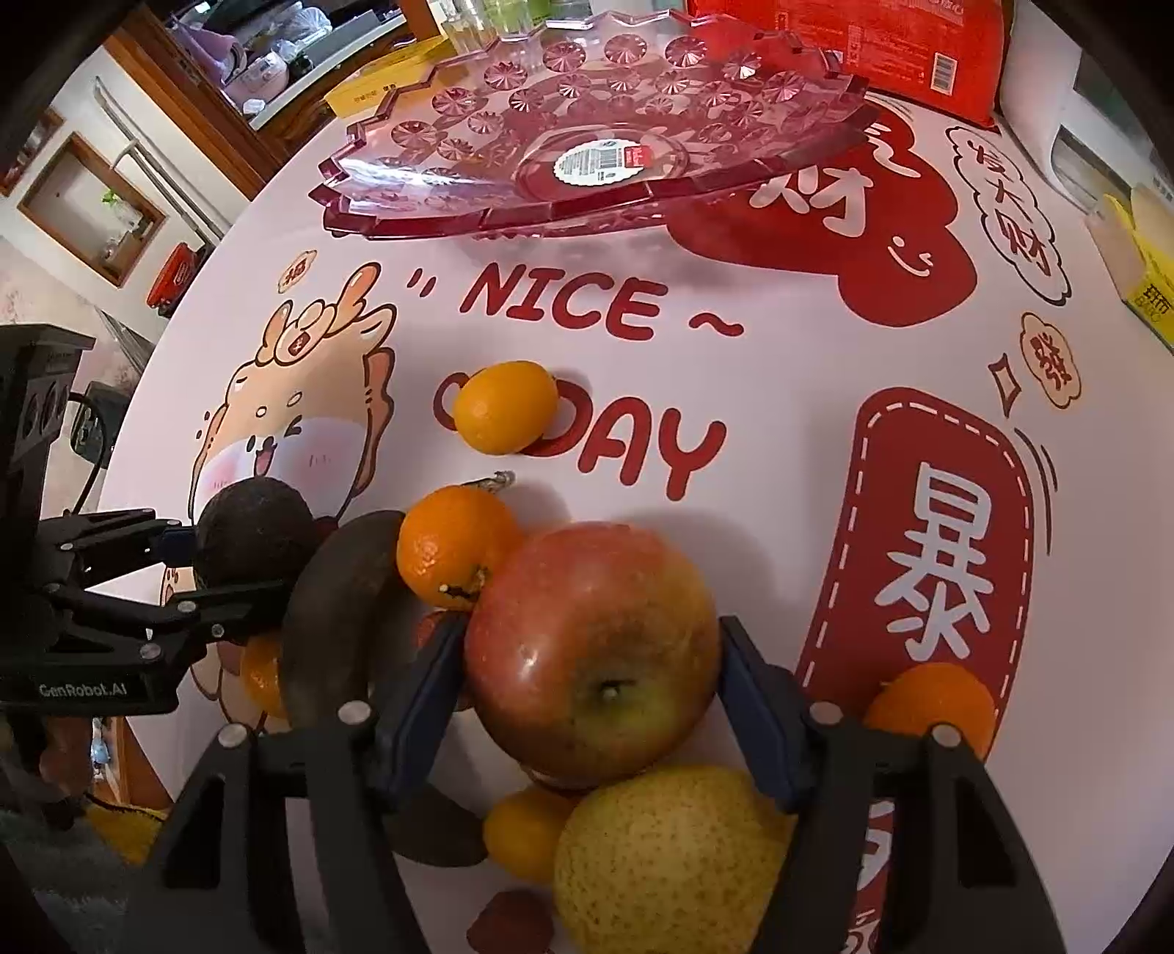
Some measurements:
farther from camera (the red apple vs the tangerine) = tangerine
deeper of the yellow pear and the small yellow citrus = small yellow citrus
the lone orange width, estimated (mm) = 37
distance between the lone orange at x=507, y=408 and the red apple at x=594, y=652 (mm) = 85
